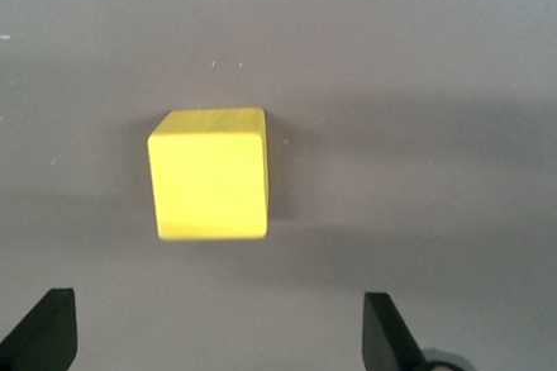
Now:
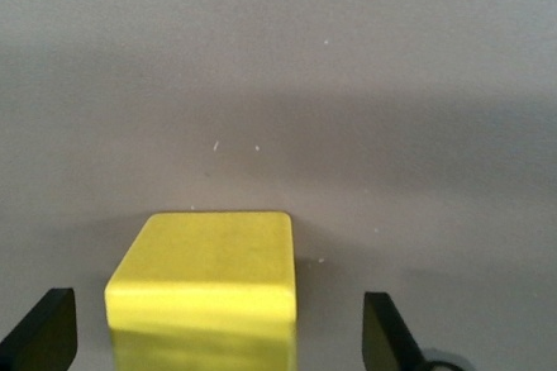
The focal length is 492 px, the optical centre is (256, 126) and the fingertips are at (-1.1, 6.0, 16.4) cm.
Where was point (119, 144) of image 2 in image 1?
[148, 64]
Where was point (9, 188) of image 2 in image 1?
[73, 97]
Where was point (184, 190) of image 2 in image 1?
[192, 94]
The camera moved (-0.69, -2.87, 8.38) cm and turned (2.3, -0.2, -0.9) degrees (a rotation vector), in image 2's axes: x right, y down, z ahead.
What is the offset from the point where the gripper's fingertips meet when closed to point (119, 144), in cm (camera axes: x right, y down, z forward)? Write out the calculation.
Match in image 1: (148, 64)
Lens distortion: small
Corrected for the turn = (148, 64) rotated by (-2.3, 0.2, 0.9) degrees = (151, 82)
Parallax in y = 82 - 144 = -62 px
Pixels from centre = 82 - 126 = -44 px
Depth = (focal length * move down - pixels from centre * move ahead) / parallax = (492 * (-2.87) - (-44) * 8.38) / (-62) = (-1412.04 - (-368.72)) / (-62) = -1043.32 / (-62) = 16.8 cm
Right of the camera = (x - centre x) * depth / focal length = (119 - 256) * 16.8 / 492 = -4.7 cm
Down from the camera = (y - centre y) * depth / focal length = (144 - 126) * 16.8 / 492 = 0.6 cm
Offset = (right, down, depth) - fingertips = (-4.7, 0.6, 16.8) - (-1.1, 6.0, 16.4) = (-3.6, -5.4, 0.4) cm
Is that point where the fingertips would close? no
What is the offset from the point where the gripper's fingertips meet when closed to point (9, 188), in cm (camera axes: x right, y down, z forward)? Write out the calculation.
Match in image 1: (73, 97)
Lens distortion: small
Corrected for the turn = (73, 97) rotated by (-2.3, 0.2, 0.9) degrees = (76, 114)
Parallax in y = 114 - 188 = -74 px
Pixels from centre = 114 - 126 = -12 px
Depth = (focal length * move down - pixels from centre * move ahead) / parallax = (492 * (-2.87) - (-12) * 8.38) / (-74) = (-1412.04 - (-100.56)) / (-74) = -1311.48 / (-74) = 17.7 cm
Right of the camera = (x - centre x) * depth / focal length = (9 - 256) * 17.7 / 492 = -8.9 cm
Down from the camera = (y - centre y) * depth / focal length = (188 - 126) * 17.7 / 492 = 2.2 cm
Offset = (right, down, depth) - fingertips = (-8.9, 2.2, 17.7) - (-1.1, 6.0, 16.4) = (-7.8, -3.8, 1.3) cm
Is that point where the fingertips would close? no
